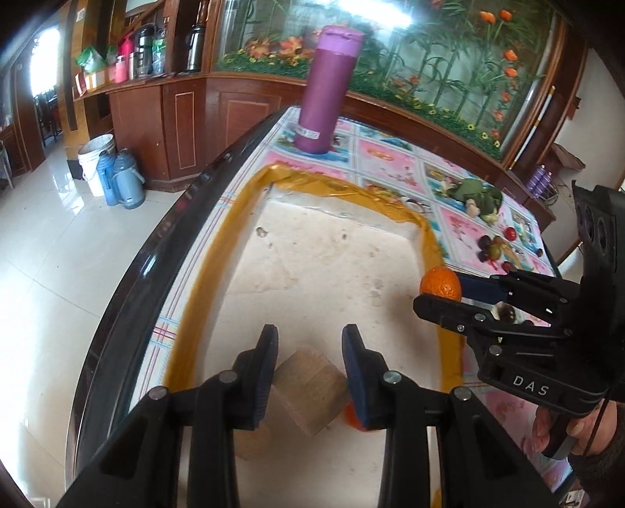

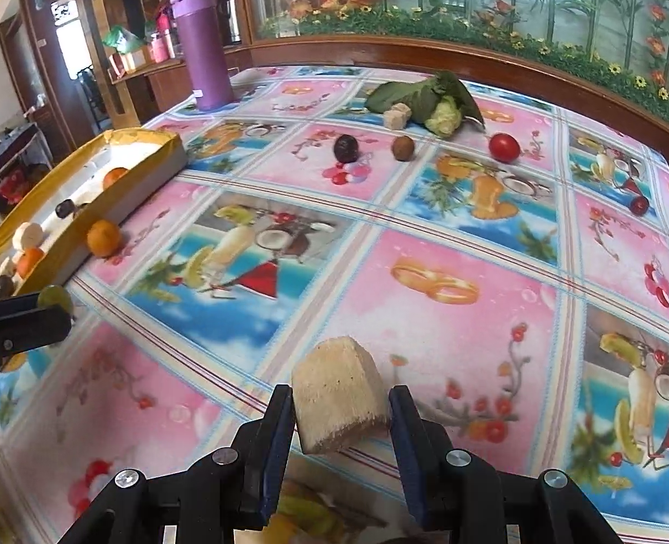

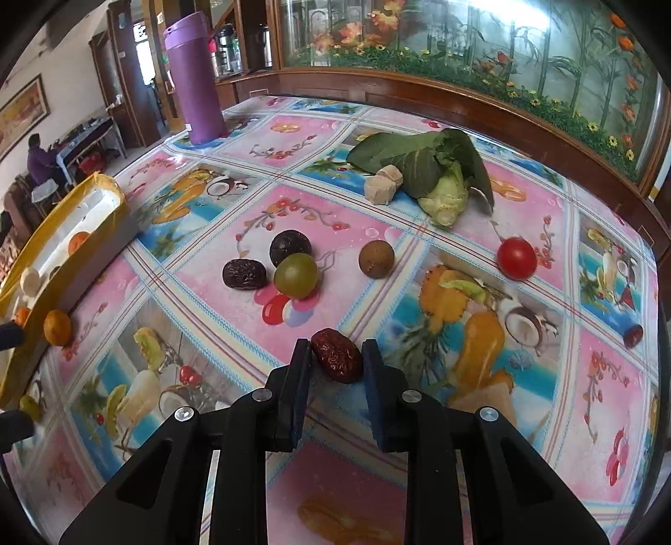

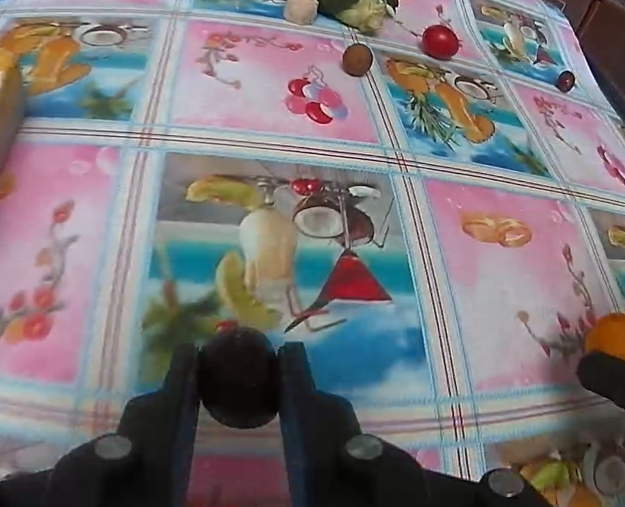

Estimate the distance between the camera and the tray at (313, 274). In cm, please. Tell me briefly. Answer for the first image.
Maybe 21.1 cm.
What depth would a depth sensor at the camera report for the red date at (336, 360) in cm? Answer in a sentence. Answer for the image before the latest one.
The camera is 11.5 cm from the red date at (336, 360).
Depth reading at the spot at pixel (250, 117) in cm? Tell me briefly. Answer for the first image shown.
106.2 cm from the camera.
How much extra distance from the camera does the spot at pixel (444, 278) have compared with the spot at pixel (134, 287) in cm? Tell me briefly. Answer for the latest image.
Around 4.6 cm, I think.
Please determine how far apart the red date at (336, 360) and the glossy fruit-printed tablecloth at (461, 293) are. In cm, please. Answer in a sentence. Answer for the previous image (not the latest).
My estimate is 9.3 cm.
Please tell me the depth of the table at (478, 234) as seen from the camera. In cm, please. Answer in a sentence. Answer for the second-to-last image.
I'd estimate 18.3 cm.
